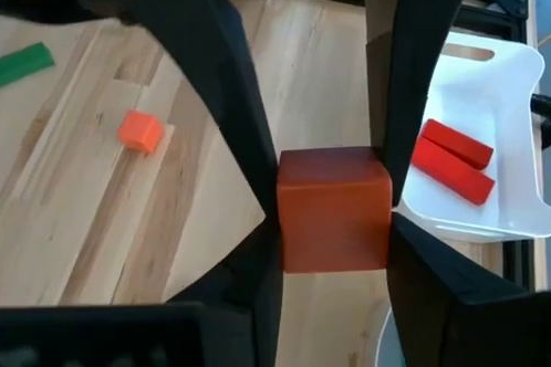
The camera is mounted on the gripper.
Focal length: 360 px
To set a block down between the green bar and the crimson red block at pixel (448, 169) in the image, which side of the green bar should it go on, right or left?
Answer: Right
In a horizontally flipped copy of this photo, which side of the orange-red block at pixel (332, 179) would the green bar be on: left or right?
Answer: Right
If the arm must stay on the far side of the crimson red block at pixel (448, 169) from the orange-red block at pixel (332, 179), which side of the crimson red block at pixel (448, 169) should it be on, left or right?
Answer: Right
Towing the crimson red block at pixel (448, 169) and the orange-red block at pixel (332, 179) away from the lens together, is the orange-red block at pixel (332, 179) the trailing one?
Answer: Yes
